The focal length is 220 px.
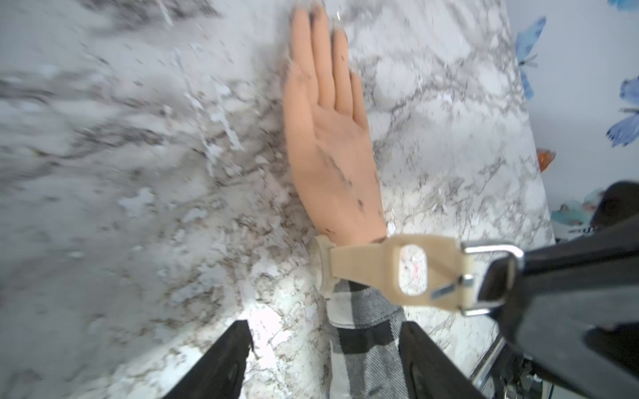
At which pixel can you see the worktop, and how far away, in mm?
[138,173], 122 mm

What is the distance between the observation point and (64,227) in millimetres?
106

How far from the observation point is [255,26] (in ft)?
0.534

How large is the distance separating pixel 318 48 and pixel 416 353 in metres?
0.193

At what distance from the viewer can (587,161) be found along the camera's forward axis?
43.6cm

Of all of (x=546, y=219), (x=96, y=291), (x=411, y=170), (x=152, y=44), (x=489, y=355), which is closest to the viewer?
(x=96, y=291)

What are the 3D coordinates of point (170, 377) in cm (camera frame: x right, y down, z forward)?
(-8.3, 8.9, 12.2)

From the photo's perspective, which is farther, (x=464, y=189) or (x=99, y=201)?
(x=464, y=189)

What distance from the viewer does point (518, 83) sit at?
42.0 centimetres

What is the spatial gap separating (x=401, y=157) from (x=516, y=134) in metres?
0.314

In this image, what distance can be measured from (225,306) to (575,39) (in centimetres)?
67.4

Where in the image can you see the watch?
(363, 270)

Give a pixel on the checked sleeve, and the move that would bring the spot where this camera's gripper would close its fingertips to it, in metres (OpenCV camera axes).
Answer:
(363, 331), offset (0.025, 0.021, 0.038)

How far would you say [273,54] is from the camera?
168mm

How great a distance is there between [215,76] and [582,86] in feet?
2.051

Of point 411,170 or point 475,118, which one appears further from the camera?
point 475,118

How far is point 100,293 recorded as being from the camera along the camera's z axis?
11.0 cm

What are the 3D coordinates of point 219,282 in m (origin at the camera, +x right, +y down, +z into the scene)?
(-0.063, 0.046, 0.138)

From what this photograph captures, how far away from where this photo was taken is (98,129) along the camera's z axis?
0.377 ft

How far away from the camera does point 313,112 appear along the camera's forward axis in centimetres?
16.0
